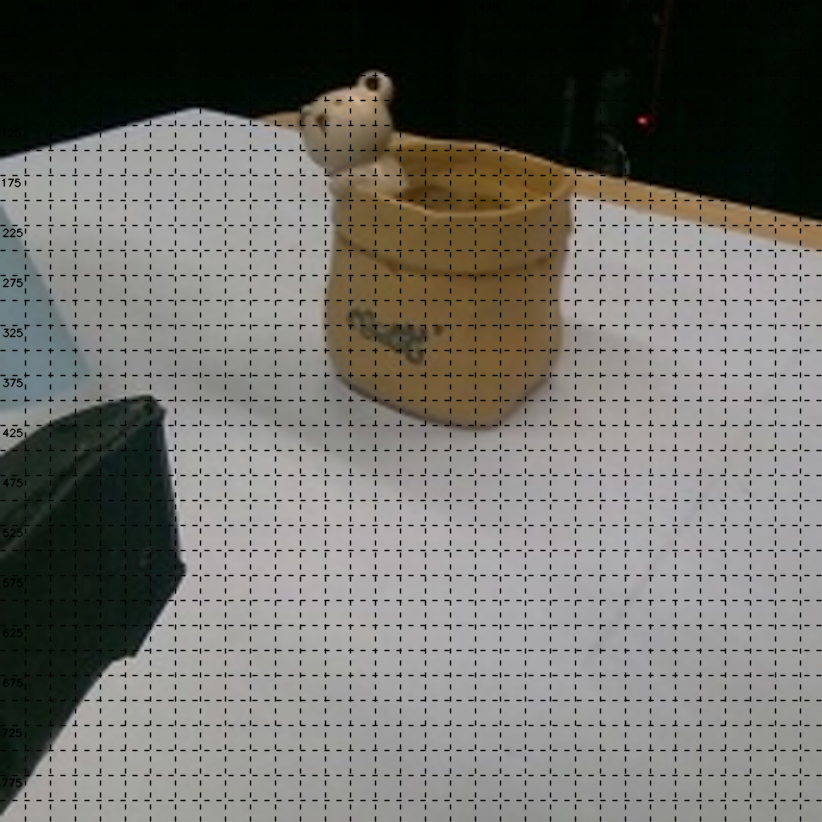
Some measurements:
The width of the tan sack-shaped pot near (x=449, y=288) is 0.075 m.
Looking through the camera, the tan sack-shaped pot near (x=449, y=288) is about 0.229 m away.
